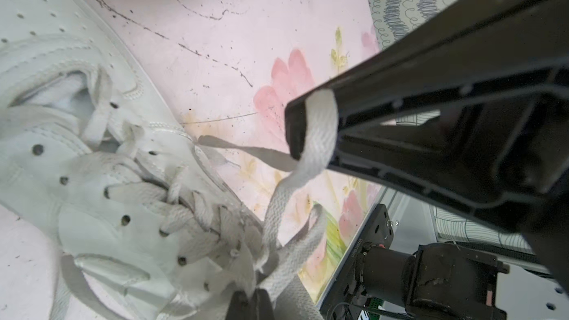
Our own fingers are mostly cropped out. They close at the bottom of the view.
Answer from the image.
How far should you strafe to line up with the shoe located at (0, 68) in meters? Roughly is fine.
0.09m to the left.
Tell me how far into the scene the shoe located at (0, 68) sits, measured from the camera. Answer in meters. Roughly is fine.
0.10m.
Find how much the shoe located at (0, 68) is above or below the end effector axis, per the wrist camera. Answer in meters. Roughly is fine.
0.07m up.
